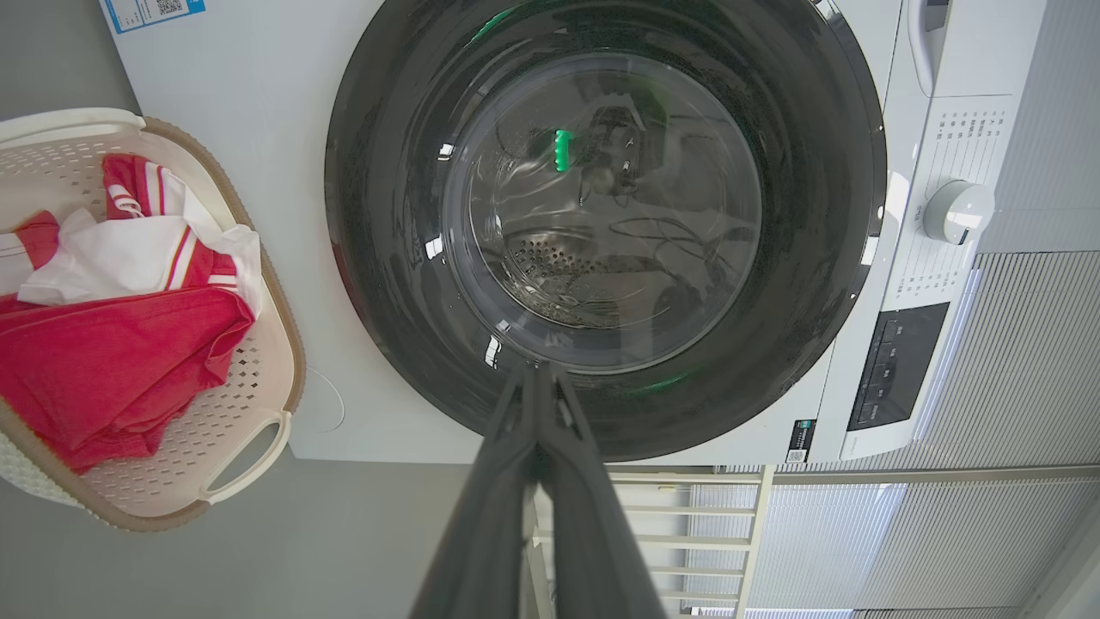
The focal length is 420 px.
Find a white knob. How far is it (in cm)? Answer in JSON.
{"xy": [960, 207], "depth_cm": 31.0}
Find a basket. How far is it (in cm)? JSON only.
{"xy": [147, 493], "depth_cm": 31.2}
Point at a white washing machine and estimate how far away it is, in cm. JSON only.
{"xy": [601, 186], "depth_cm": 37.9}
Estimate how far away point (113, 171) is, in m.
0.32
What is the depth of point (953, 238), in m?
0.32
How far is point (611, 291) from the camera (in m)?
0.41
